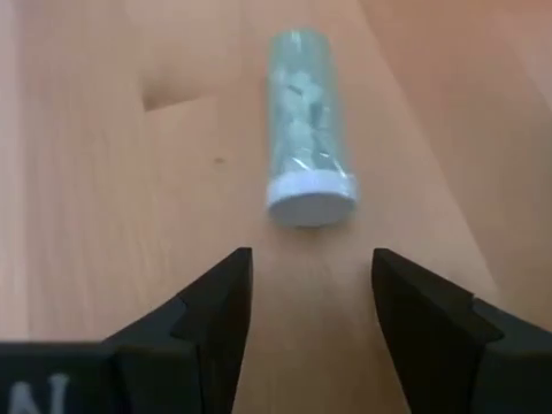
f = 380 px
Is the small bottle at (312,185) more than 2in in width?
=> nope
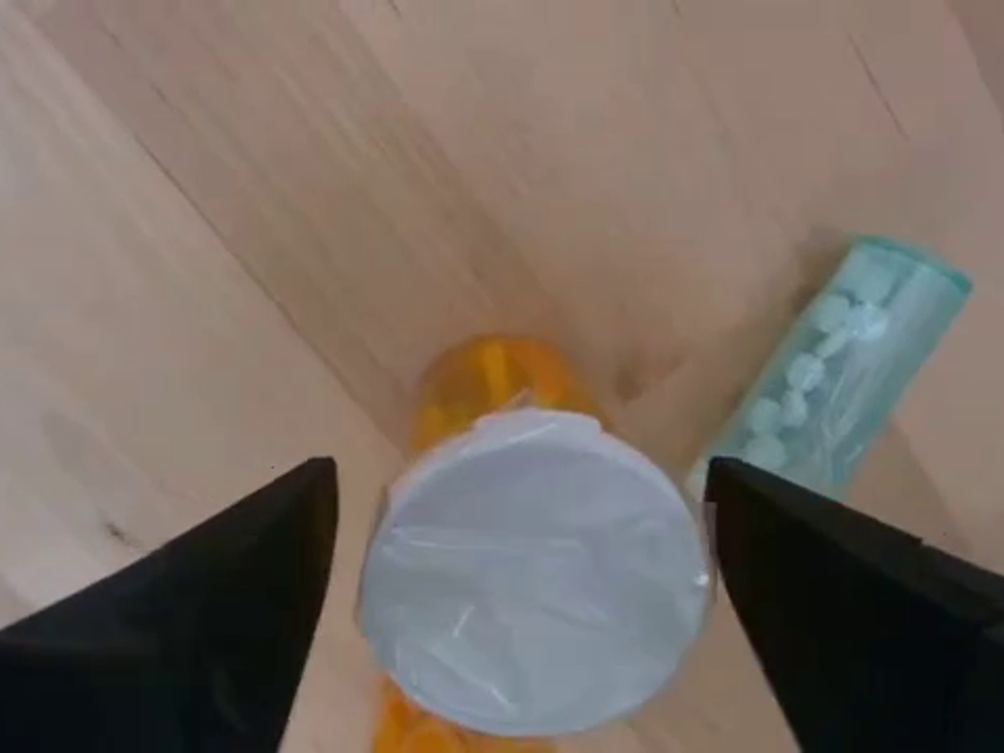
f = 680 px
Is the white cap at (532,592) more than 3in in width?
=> nope
